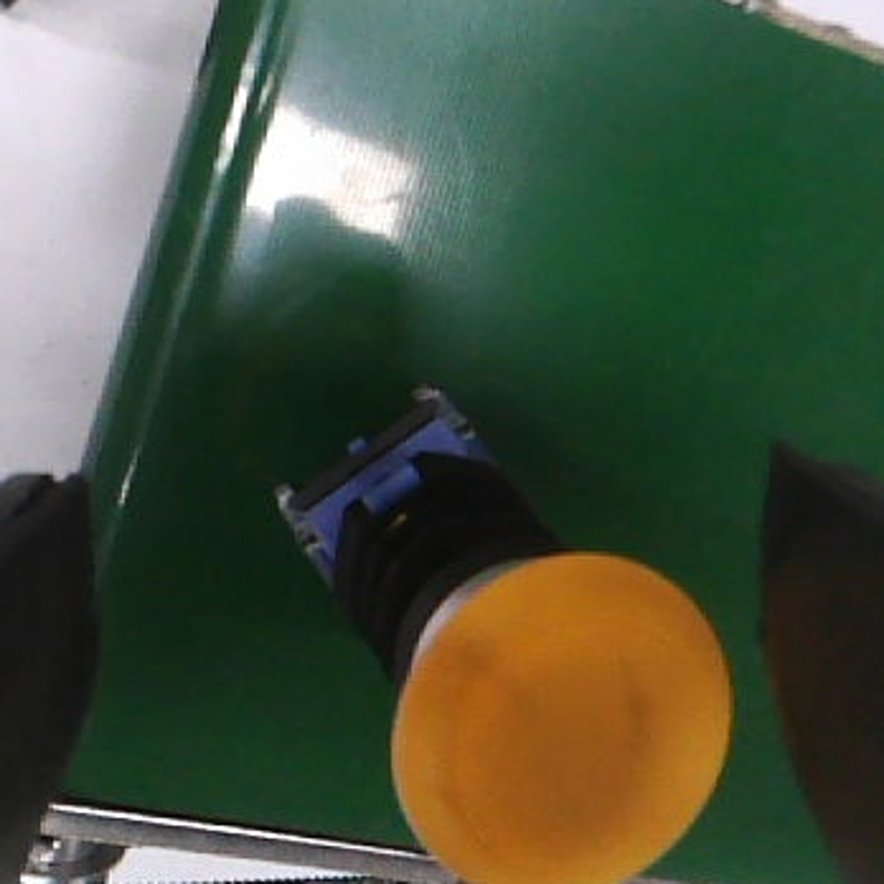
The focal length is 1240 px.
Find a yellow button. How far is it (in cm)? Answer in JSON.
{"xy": [565, 712], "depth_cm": 12.6}
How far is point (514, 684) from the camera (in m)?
0.125
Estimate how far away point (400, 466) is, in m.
0.184
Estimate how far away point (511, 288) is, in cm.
20.3
